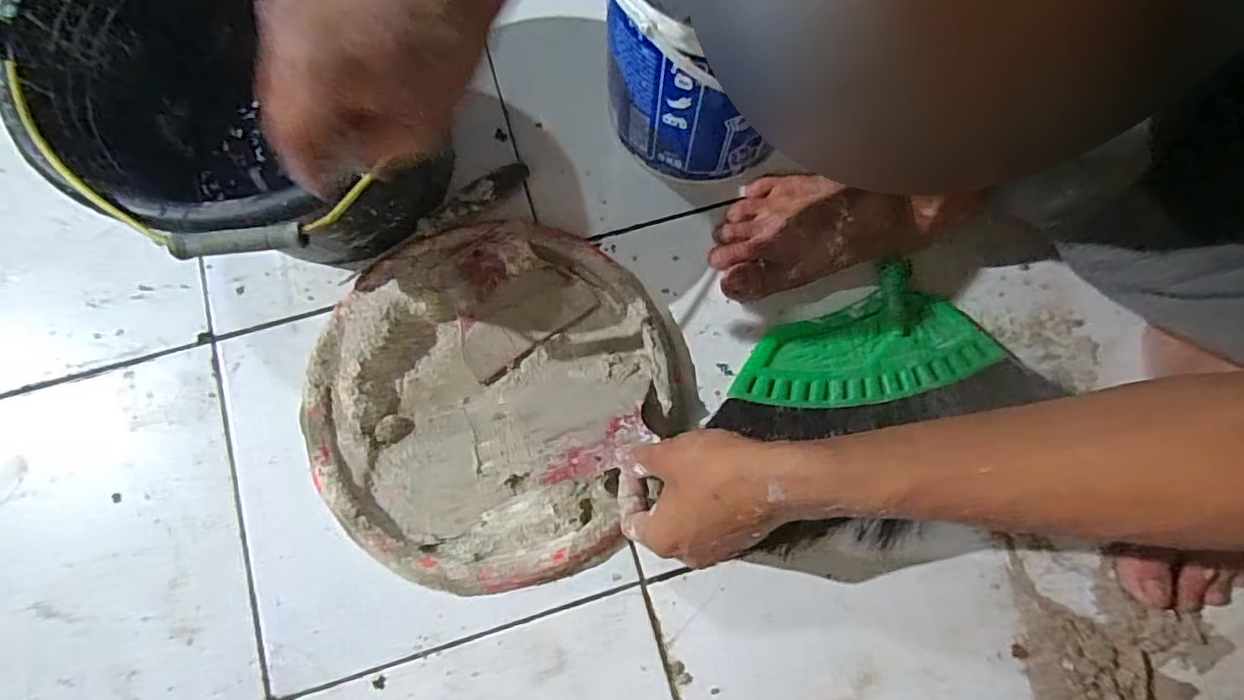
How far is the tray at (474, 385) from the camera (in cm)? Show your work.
Opposite edges: (300, 406), (693, 406)
True size ≈ 31.9 cm
Size in the image = 693 - 300 = 393 px
Focal length ≈ 610 px
Depth = focal length × true size / size in the image = 610 × 31.9 / 393 = 49.5 cm
